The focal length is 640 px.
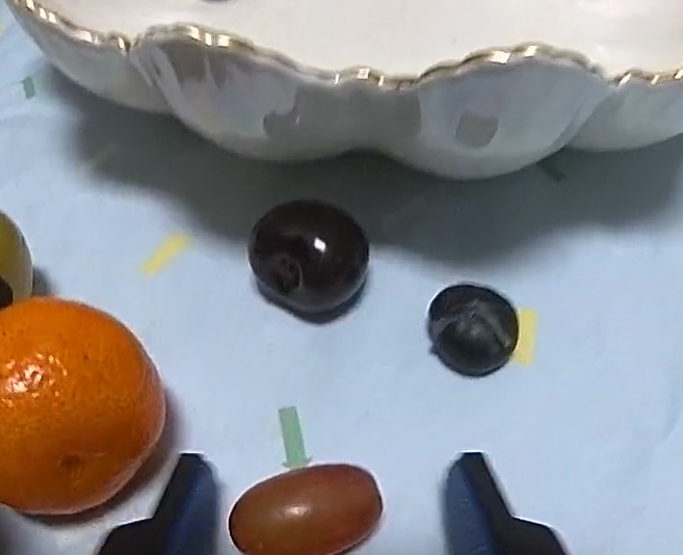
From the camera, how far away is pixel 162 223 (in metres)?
0.171

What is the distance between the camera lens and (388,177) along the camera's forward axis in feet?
0.589

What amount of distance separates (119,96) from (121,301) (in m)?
0.055

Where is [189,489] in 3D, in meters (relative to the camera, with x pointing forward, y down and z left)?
(0.106, 0.037, 0.027)

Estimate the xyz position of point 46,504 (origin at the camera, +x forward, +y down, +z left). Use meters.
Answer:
(0.107, 0.043, 0.056)

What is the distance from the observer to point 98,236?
168mm

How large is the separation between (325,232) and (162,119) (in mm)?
89

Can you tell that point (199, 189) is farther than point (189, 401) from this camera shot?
Yes

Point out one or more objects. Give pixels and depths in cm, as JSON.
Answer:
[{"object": "smaller dark fruit", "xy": [472, 326], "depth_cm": 13.7}, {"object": "dark plum", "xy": [308, 259], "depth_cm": 14.1}, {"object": "red grape tomato", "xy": [306, 513], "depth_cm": 10.8}, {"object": "bowl", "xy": [425, 122], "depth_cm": 12.3}]

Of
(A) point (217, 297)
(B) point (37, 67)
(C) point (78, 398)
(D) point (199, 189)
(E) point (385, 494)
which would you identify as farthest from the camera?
(B) point (37, 67)

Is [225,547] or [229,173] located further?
[229,173]

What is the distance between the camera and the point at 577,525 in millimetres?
117

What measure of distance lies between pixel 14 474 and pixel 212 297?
0.224 ft

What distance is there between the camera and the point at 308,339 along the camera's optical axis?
147 millimetres

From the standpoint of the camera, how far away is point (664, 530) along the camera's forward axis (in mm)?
115

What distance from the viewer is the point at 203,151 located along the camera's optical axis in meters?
0.189

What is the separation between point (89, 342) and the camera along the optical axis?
0.354 ft

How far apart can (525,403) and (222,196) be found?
9.8 cm
